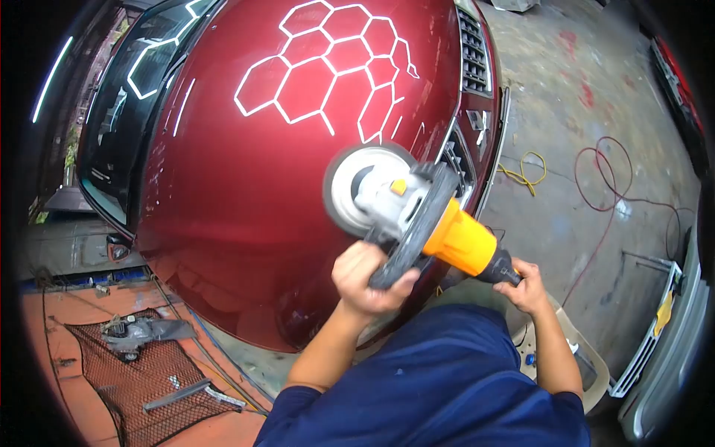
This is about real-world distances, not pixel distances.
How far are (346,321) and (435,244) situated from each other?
0.557ft

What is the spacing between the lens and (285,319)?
75.6cm

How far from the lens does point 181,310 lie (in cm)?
144.4

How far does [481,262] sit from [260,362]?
1.57 metres

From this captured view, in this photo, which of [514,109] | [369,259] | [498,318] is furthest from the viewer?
[514,109]

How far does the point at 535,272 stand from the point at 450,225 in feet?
0.75

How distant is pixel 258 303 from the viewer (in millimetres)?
757

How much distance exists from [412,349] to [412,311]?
0.28 metres

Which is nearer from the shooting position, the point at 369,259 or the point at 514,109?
the point at 369,259

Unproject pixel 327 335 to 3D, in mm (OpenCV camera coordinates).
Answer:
(-60, 170, 331)

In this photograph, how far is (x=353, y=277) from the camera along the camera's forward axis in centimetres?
25.7

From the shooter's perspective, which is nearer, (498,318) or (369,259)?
(369,259)

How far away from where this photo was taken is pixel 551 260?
1.03 meters

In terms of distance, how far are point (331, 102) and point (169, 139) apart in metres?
1.36

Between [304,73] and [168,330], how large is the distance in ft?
6.01

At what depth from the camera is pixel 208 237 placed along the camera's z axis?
0.94 meters

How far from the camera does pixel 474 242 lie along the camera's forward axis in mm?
310

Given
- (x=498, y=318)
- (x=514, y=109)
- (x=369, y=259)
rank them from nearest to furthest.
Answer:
(x=369, y=259)
(x=498, y=318)
(x=514, y=109)

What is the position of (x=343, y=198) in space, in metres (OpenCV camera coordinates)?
(-0.035, -0.048, 0.372)

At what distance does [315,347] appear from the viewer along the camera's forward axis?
33.6 centimetres

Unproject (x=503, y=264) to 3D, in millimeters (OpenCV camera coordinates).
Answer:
(229, 60, 329)

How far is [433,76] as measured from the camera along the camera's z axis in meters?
0.48
